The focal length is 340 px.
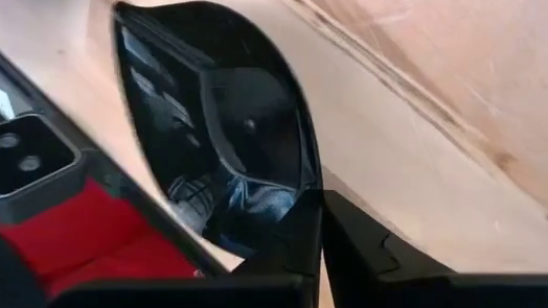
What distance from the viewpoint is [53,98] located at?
0.690ft

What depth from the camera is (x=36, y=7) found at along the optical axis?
0.183 m

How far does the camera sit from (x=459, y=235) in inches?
4.23

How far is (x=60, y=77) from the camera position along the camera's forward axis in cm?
19.9

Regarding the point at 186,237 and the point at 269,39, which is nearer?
the point at 269,39

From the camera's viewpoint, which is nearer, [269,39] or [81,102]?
[269,39]

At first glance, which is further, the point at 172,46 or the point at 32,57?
the point at 32,57

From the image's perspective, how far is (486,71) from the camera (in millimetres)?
84

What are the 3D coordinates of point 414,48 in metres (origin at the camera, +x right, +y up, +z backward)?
(0.039, 0.029, -0.091)

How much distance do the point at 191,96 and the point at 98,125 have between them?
0.365ft

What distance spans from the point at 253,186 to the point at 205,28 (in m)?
0.053

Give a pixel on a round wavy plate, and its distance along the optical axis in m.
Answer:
(212, 135), 0.115 m

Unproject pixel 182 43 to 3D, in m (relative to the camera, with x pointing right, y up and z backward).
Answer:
(-0.029, 0.035, -0.108)

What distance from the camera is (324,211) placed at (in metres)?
0.088

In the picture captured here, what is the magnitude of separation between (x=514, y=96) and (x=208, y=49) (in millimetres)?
87

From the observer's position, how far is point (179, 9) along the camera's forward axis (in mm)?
106

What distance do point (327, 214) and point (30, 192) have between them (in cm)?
15.6

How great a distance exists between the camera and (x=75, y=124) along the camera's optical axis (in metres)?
0.201
